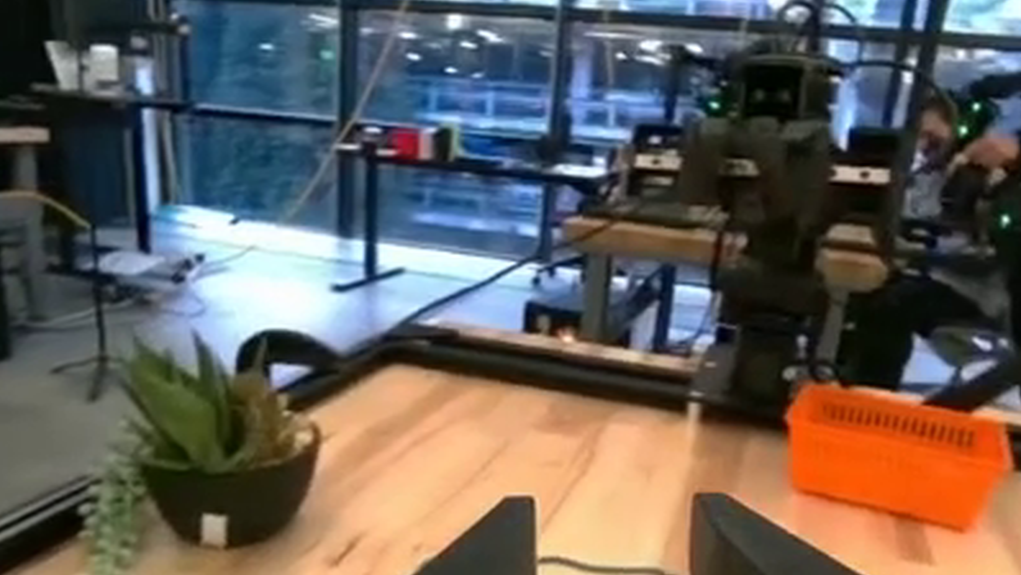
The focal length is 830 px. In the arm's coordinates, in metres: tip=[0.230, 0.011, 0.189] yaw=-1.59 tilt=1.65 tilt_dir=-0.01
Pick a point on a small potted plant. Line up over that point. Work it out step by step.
Small potted plant: pixel (214, 458)
Where the gripper would land: below the picture
Offset right in the picture ≈ -0.173 m
Offset up in the picture ≈ 0.315 m
Picture right, in the arm's axes = (cos(yaw), sin(yaw)) = (cos(-1.59), sin(-1.59)) = (-0.019, -1.000)
Picture up, in the arm's axes = (-sin(yaw), cos(yaw)) = (1.000, -0.019)
Move = offset right × picture right + offset up × picture up = -0.173 × (-0.019, -1.000) + 0.315 × (1.000, -0.019) = (0.318, 0.167) m
Goal = tip + move = (0.230, 0.011) + (0.318, 0.167) = (0.548, 0.178) m
Length of the move = √(0.318² + 0.167²) = 0.359 m
Lined up to begin with (within 0.02 m)? 0.359 ≥ 0.02, so no
